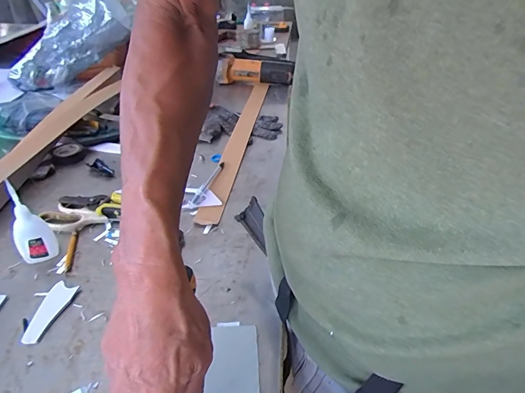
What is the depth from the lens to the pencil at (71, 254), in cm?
49.9
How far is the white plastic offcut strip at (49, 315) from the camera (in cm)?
42.1
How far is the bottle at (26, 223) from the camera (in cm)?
46.5
